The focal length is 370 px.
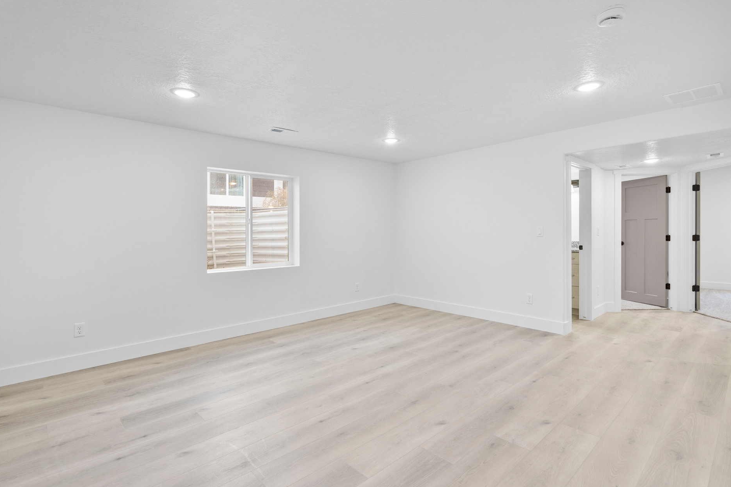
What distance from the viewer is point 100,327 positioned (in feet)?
11.9

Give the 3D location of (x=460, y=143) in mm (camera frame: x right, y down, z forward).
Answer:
(1242, -1313, 4774)

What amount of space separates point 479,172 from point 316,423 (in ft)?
12.8

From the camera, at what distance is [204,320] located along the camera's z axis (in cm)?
427

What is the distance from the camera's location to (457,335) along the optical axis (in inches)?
171

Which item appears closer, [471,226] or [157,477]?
[157,477]

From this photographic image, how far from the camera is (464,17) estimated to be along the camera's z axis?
6.33 feet

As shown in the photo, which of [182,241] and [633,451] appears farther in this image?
[182,241]

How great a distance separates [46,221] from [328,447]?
318 centimetres

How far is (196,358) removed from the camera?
12.3ft

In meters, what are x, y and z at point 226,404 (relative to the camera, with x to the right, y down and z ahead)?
(-1.01, 1.18, 2.75)

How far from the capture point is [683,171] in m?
5.17

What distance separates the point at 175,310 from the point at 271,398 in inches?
73.9

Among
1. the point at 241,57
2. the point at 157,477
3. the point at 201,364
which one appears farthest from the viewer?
the point at 201,364

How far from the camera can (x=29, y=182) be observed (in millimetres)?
3286

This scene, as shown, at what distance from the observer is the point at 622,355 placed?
358 cm

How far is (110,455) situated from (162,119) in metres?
2.95

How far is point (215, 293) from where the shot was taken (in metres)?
4.34

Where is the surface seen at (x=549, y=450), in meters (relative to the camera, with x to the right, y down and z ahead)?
(1.05, 1.18, 2.09)

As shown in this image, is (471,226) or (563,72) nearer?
(563,72)

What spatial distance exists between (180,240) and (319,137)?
196cm

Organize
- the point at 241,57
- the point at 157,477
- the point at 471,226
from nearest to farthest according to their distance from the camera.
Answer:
1. the point at 157,477
2. the point at 241,57
3. the point at 471,226

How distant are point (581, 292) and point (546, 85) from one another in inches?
133
